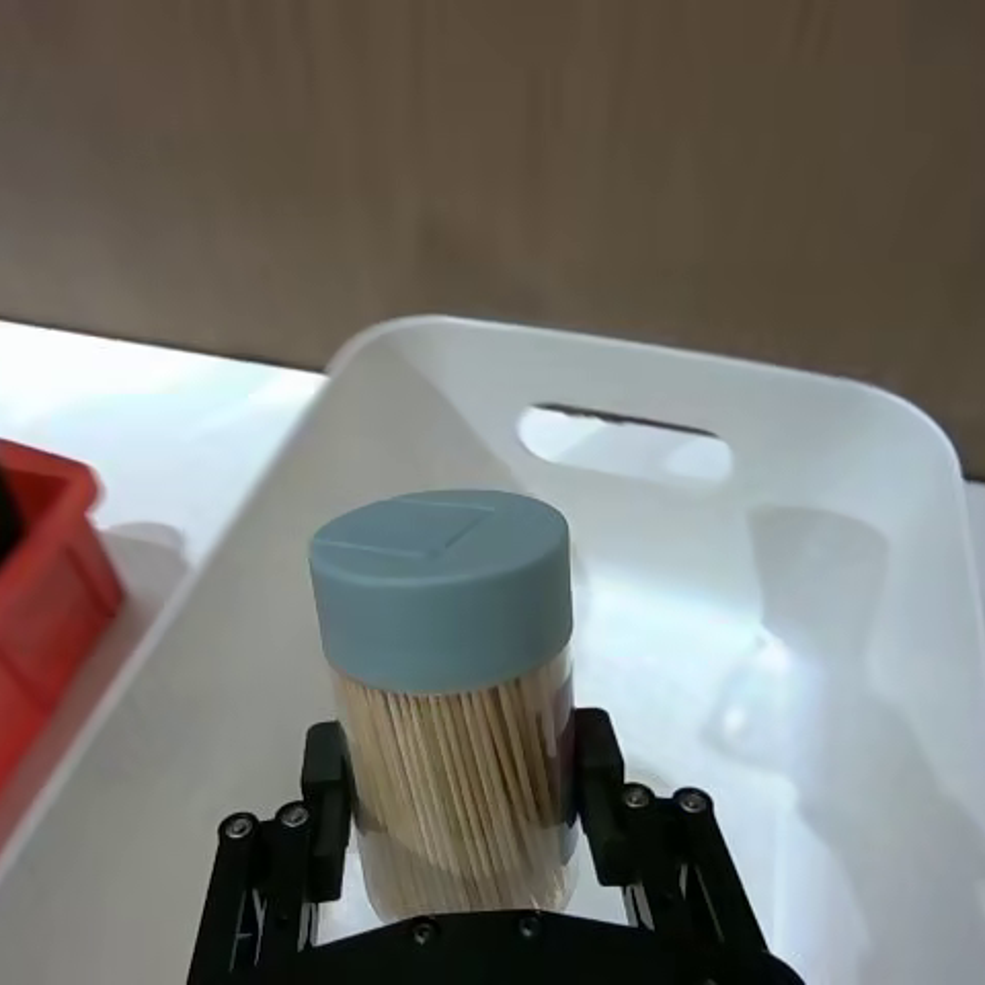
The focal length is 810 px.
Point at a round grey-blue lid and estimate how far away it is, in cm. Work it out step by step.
Position in the image: (442, 594)
Endpoints: (315, 597), (570, 586)
Apparent size = √((570 - 315)² + (597 - 586)²) = 255 px
Actual size ≈ 4.4 cm
Distance from the camera = focal length · actual size / apparent size = 810 · 4.4 / 255 = 14.0 cm
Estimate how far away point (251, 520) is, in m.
0.24
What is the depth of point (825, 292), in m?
0.35
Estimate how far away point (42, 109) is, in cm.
40.4
